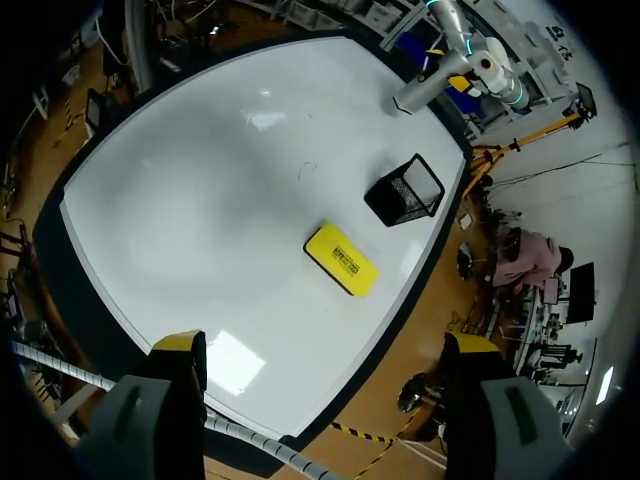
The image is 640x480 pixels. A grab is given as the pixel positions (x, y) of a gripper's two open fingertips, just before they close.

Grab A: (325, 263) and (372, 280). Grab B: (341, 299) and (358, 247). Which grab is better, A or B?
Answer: B

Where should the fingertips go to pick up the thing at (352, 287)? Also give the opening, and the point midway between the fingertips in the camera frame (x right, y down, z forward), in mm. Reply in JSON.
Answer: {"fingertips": [[308, 274], [348, 234]], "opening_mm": 87, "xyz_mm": [6, 12, 299]}

